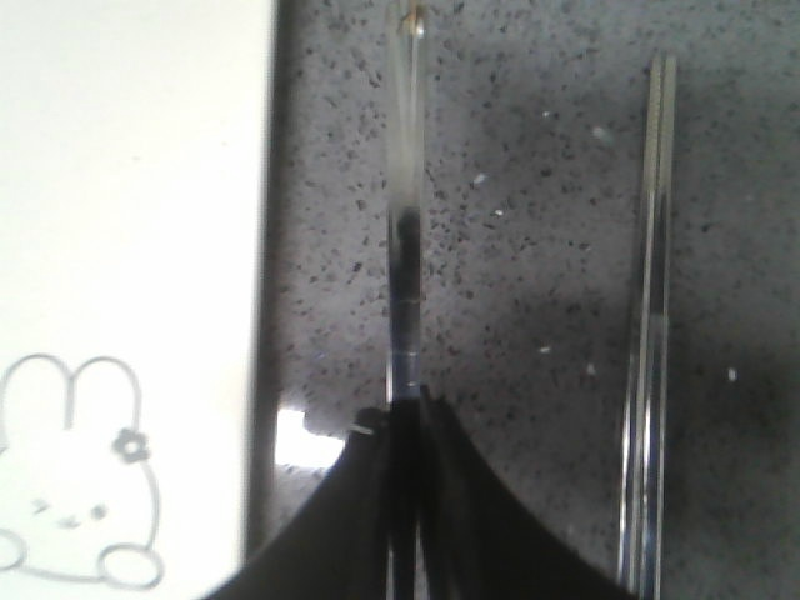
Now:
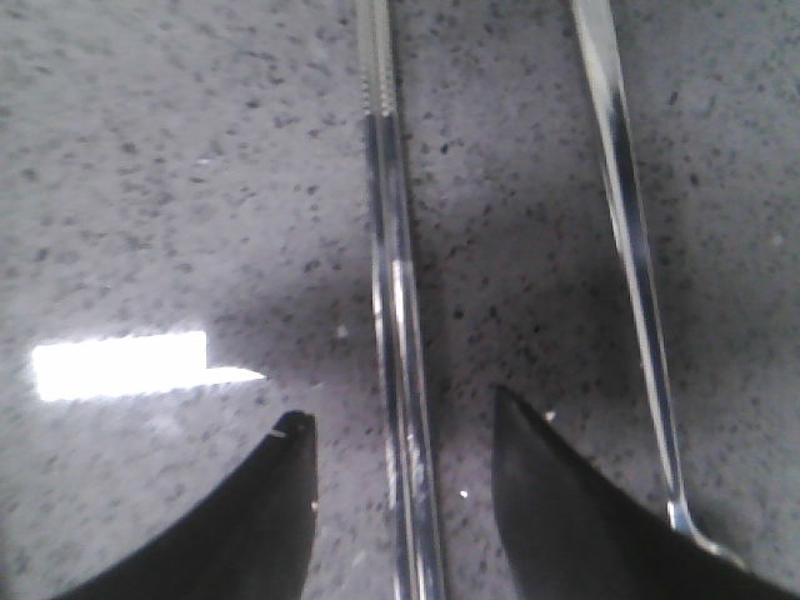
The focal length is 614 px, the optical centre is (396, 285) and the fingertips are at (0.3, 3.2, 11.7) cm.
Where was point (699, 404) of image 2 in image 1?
out of view
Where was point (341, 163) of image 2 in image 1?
[613, 227]
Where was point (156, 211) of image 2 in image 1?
[452, 246]
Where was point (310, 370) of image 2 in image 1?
[559, 398]
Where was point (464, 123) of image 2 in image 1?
[725, 209]
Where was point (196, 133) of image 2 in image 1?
[496, 189]
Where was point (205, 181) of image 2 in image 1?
[496, 228]
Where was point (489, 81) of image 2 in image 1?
[751, 178]
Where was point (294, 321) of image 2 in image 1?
[550, 353]
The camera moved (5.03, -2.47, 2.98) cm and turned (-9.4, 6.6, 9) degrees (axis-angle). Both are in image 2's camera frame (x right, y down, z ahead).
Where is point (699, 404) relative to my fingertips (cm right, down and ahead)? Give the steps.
Match in image 1: out of view, so can't triangulate
Depth ≈ 16.2 cm
Right of the camera = (x - centre x) * depth / focal length = (699 - 396) * 16.2 / 614 = 8.0 cm
Down from the camera = (y - centre y) * depth / focal length = (404 - 285) * 16.2 / 614 = 3.1 cm
From the fingertips = (right, down, depth) - fingertips = (8.0, 3.1, 16.2) - (0.3, 3.2, 11.7) = (7.7, -0.1, 4.5) cm
Between the fingers? no
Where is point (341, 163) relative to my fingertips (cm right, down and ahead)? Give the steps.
Match in image 1: (613, 227)
Lens distortion: small
Without the rotation = (613, 227) rotated by (9.4, -6.6, -9) degrees = (523, 99)
Shift in x = 523 - 341 = 182 px
Pixels from centre = 523 - 396 = 127 px
Depth = (focal length * move right - pixels from centre * move ahead) / shift = (614 * 5.03 - 127 * 2.98) / 182 = (3088.42 - 378.46) / 182 = 2709.96 / 182 = 14.9 cm
Right of the camera = (x - centre x) * depth / focal length = (341 - 396) * 14.9 / 614 = -1.3 cm
Down from the camera = (y - centre y) * depth / focal length = (163 - 285) * 14.9 / 614 = -3.0 cm
From the fingertips = (right, down, depth) - fingertips = (-1.3, -3.0, 14.9) - (0.3, 3.2, 11.7) = (-1.6, -6.2, 3.2) cm
Between the fingers? no
